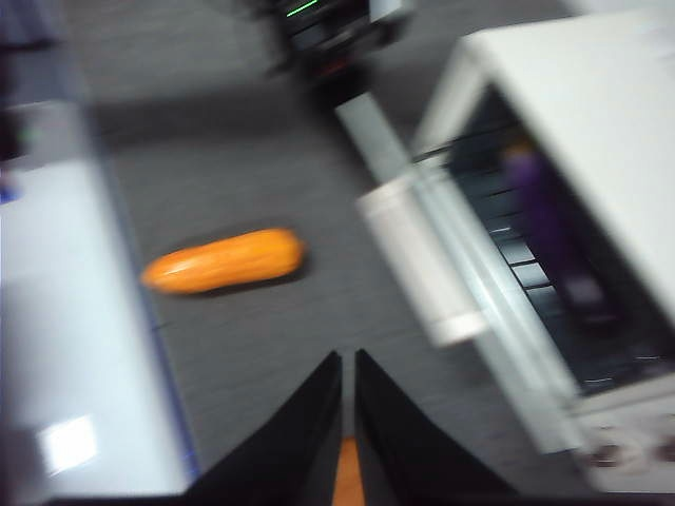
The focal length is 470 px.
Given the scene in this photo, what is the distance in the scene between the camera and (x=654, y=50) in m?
0.42

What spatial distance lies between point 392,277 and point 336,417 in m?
0.40

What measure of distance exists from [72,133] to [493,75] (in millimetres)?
419

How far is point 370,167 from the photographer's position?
21.71 inches

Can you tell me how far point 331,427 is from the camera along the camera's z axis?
0.311 feet

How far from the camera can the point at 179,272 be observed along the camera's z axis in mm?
417

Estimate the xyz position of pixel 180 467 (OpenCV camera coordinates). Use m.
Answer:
(-0.131, 0.172, 0.381)

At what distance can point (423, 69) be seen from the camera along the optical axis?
0.64m

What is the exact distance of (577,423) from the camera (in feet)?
1.35

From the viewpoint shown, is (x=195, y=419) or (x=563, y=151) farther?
(x=195, y=419)

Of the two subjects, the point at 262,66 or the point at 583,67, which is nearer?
the point at 583,67

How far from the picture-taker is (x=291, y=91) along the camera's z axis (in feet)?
1.90

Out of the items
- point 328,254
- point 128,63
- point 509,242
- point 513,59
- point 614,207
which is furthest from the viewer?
point 128,63

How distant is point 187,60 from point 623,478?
0.61 m

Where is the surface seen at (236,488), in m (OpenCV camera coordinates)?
(-0.015, 0.033, 0.067)

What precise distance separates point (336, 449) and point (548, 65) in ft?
1.23

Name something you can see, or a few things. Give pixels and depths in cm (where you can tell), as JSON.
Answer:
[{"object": "corn cob", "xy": [224, 263], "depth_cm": 42.6}, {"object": "eggplant", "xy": [554, 226]}]

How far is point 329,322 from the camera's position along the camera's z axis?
458 mm
